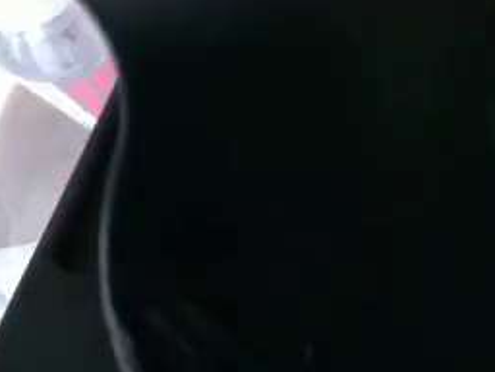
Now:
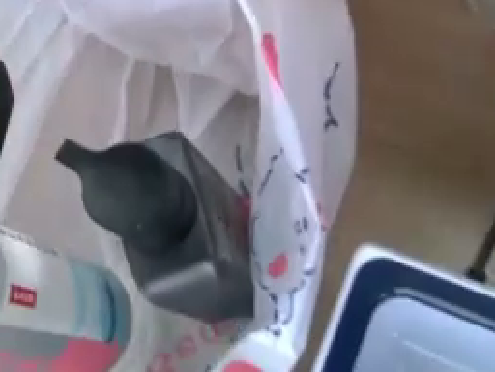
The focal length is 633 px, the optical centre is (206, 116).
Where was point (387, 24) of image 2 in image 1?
out of view
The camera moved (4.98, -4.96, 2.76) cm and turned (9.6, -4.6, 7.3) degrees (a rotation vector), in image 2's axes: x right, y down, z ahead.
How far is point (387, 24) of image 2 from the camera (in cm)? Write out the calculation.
Match in image 1: out of view, so can't triangulate
Depth ≈ 35.4 cm
